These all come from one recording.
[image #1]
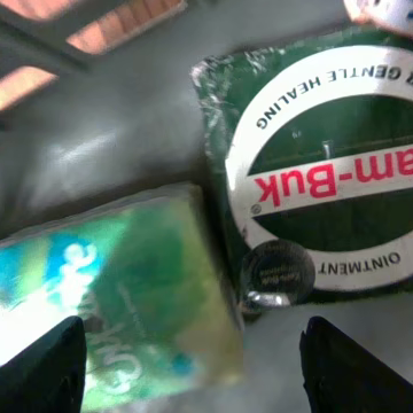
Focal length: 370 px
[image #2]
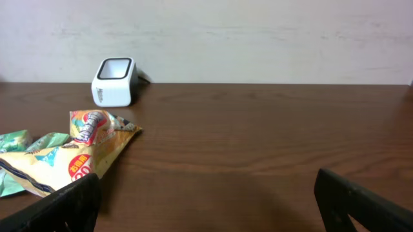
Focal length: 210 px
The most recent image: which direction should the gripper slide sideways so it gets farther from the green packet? Right
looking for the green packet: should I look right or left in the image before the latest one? Right
